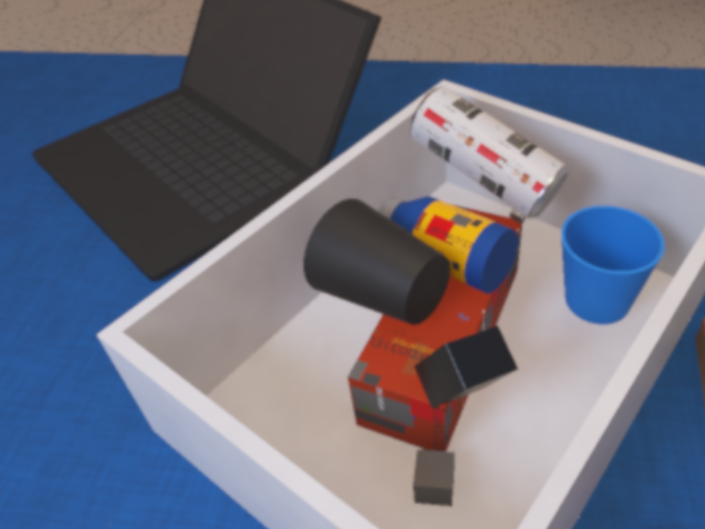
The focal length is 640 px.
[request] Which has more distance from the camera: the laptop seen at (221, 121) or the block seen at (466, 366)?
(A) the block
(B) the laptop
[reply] B
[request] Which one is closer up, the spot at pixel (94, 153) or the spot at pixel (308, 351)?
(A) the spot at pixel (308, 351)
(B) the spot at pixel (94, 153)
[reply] A
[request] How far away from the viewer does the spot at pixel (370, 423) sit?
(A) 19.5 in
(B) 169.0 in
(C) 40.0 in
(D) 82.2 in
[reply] A
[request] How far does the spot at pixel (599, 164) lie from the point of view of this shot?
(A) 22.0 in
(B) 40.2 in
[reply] A
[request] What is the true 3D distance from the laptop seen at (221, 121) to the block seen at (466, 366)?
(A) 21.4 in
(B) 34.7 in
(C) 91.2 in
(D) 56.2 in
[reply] A
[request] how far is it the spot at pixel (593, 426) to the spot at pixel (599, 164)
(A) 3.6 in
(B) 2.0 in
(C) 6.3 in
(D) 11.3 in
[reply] D
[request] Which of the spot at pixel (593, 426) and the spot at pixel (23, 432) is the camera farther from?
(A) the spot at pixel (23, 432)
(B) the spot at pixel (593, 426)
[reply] A
